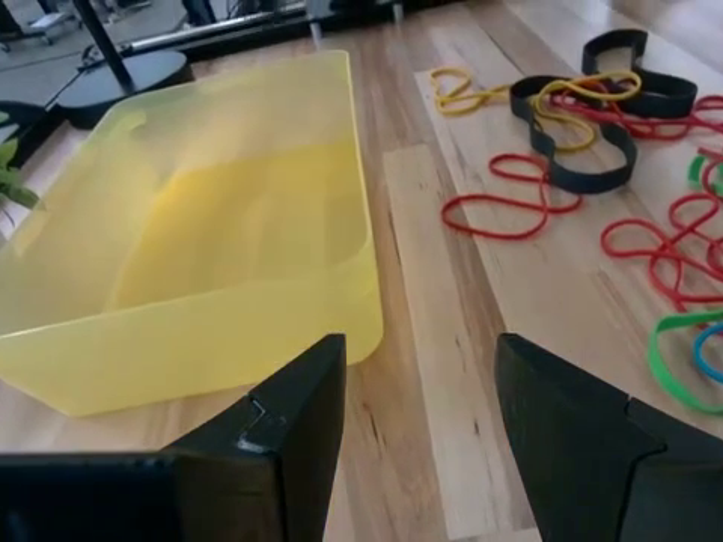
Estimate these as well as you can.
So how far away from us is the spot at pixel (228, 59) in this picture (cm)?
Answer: The depth is 64.1 centimetres.
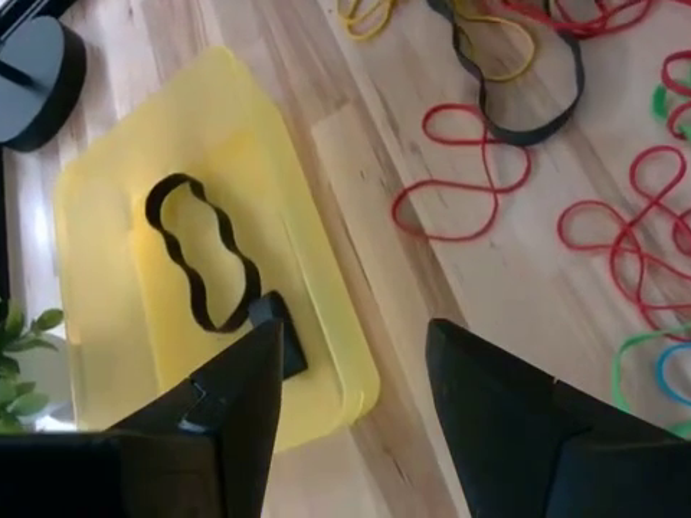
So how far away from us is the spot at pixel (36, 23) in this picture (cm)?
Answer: The depth is 50.0 centimetres.
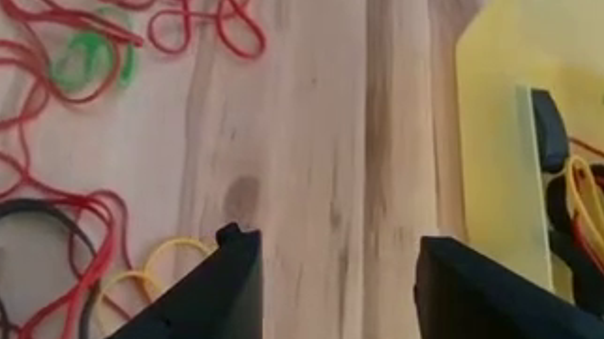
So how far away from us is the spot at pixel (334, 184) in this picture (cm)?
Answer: The depth is 31.5 centimetres.
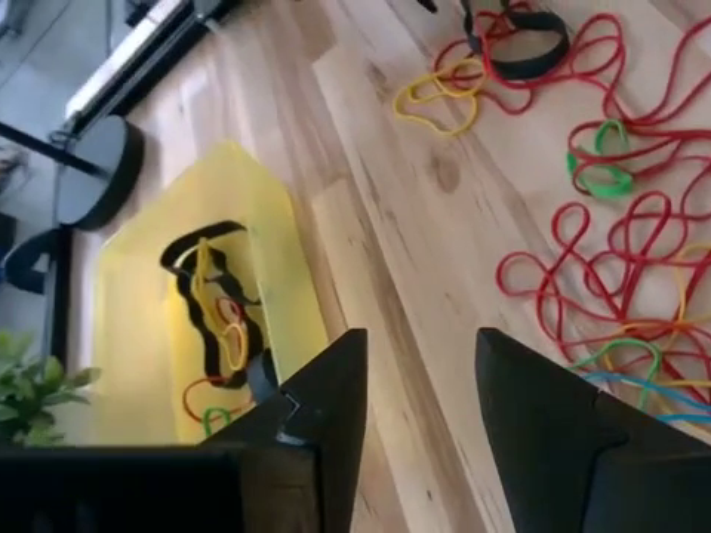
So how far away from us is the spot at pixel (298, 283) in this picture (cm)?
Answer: The depth is 34.4 centimetres.
